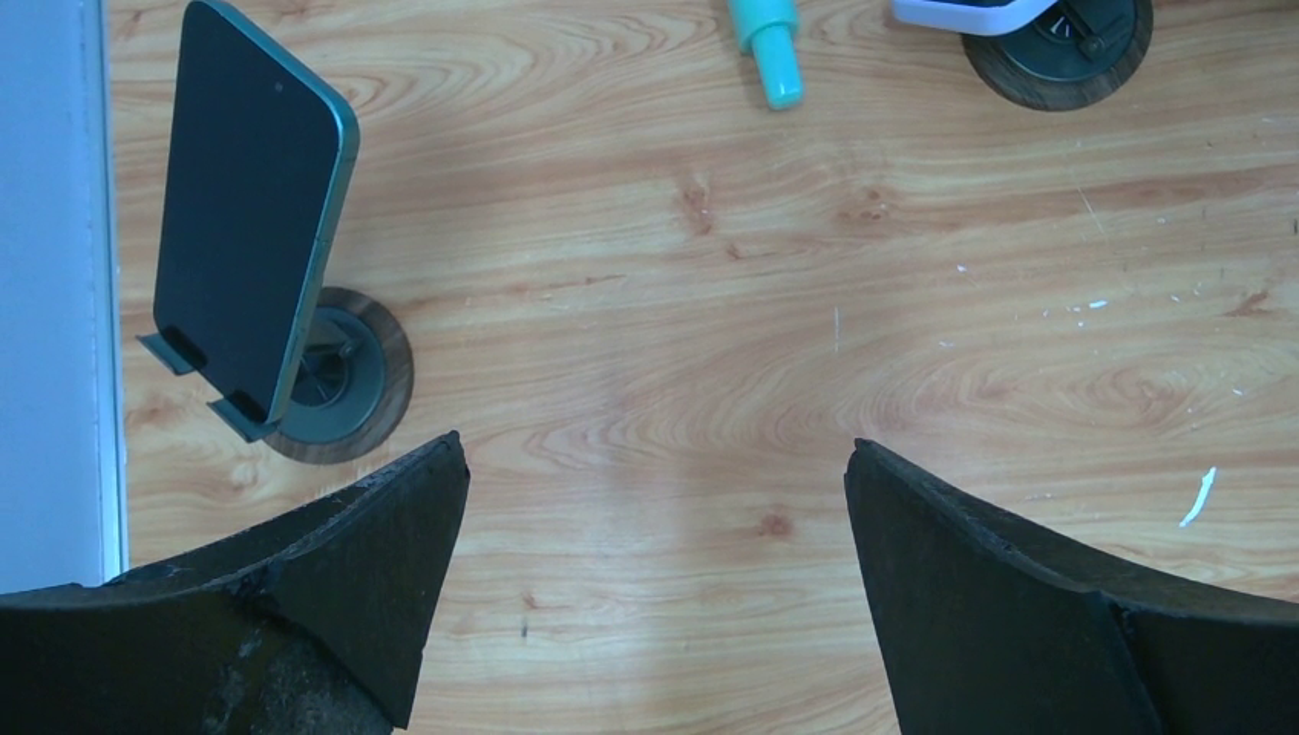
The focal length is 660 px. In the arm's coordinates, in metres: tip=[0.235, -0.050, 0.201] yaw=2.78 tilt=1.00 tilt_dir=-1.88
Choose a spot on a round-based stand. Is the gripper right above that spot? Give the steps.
Round-based stand: pixel (354, 386)
Going straight down, the gripper lands at: (683, 449)
Gap right in the image ≈ -0.169 m
Gap up in the image ≈ 0.029 m
Image right, in the arm's axes = (cos(yaw), sin(yaw)) = (cos(2.78), sin(2.78)) = (-0.935, 0.354)
Image up, in the arm's axes = (-sin(yaw), cos(yaw)) = (-0.354, -0.935)
Move = gap right * image right + gap up * image up = -0.169 * (-0.935, 0.354) + 0.029 * (-0.354, -0.935) = (0.148, -0.087) m
New position = tip + move = (0.235, -0.050) + (0.148, -0.087) = (0.383, -0.137) m
Length of the move = sqrt(0.148^2 + (-0.087)^2) = 0.172 m
Lined up (within 0.02 m)? 0.172 >= 0.02, so no
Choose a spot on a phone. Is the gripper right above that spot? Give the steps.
Phone: pixel (264, 121)
Going straight down, the gripper lands at: (683, 449)
Gap right in the image ≈ -0.129 m
Gap up in the image ≈ 0.101 m
Image right, in the arm's axes = (cos(yaw), sin(yaw)) = (cos(2.78), sin(2.78)) = (-0.935, 0.354)
Image up, in the arm's axes = (-sin(yaw), cos(yaw)) = (-0.354, -0.935)
Move = gap right * image right + gap up * image up = -0.129 * (-0.935, 0.354) + 0.101 * (-0.354, -0.935) = (0.085, -0.140) m
New position = tip + move = (0.235, -0.050) + (0.085, -0.140) = (0.320, -0.190) m
Length of the move = sqrt(0.085^2 + (-0.140)^2) = 0.164 m
Lined up (within 0.02 m)? 0.164 >= 0.02, so no
